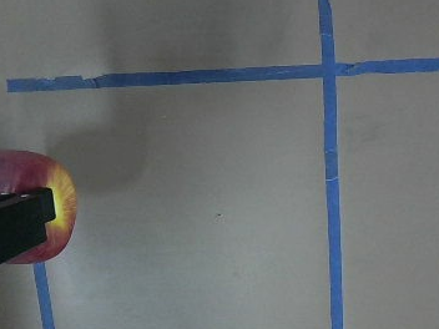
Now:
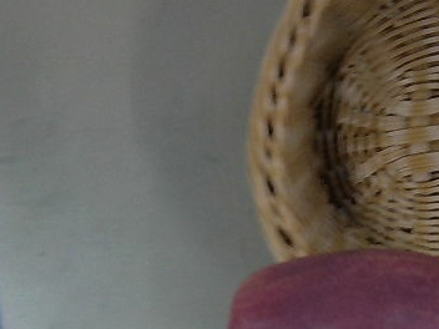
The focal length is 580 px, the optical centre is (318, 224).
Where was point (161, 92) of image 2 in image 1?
out of view
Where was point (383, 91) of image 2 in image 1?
out of view
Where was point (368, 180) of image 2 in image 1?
out of view
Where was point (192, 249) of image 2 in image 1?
out of view
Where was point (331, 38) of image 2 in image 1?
out of view
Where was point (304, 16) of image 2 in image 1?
out of view
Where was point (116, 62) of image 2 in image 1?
out of view
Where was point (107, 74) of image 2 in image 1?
out of view
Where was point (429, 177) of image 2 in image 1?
out of view
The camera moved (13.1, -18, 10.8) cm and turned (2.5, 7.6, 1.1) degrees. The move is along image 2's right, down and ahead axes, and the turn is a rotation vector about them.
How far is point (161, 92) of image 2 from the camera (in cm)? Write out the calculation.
In image 1: out of view, so can't triangulate
Estimated depth ≈ 31.8 cm
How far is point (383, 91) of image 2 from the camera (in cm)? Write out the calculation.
In image 1: out of view, so can't triangulate
Estimated depth ≈ 32.6 cm
